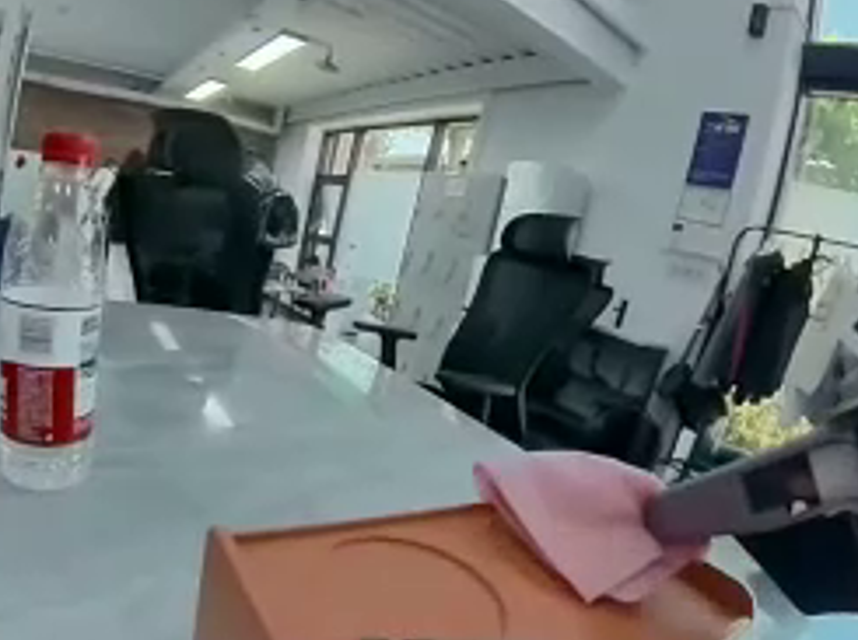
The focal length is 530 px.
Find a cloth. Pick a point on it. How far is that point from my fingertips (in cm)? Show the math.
Where the fingertips would meet: at (423, 633), depth ~ 11.0 cm
Cloth: at (572, 522), depth ~ 25.6 cm
Forward = object depth - fingertip depth = 25.6 - 11.0 = 14.6 cm
Right of the fingertips ~ 8.6 cm
Down from the fingertips ~ 1.4 cm
Straight-line distance = sqrt(forward**2 + right**2 + down**2) = sqrt(14.6**2 + 8.6**2 + 1.4**2) = 17.0 cm
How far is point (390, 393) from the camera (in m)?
0.725
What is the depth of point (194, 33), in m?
4.053
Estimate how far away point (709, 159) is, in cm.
262.0
